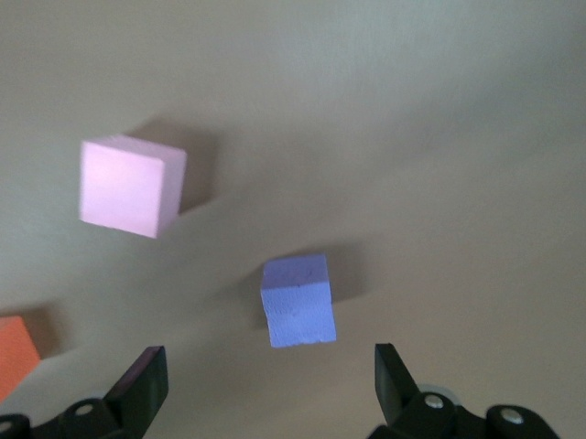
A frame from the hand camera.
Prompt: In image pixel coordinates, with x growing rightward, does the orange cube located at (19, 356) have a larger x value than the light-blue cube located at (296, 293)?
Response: No.

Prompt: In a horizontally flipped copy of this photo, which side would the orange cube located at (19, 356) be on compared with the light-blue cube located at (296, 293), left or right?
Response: Right.

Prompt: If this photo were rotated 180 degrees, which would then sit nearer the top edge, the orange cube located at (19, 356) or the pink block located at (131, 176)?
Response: The orange cube.

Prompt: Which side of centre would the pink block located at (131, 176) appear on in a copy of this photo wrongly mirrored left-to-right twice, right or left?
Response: Left.

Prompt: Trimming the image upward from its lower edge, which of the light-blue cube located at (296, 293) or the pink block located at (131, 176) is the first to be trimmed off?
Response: The light-blue cube.

